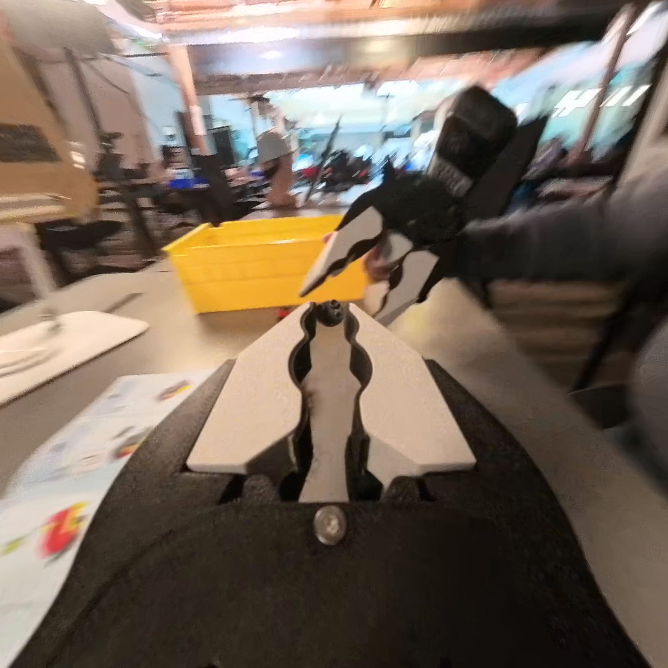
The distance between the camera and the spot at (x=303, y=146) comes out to 4.93 m.
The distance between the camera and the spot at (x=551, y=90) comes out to 4.26 m.
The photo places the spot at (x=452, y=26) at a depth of 4.29 m.
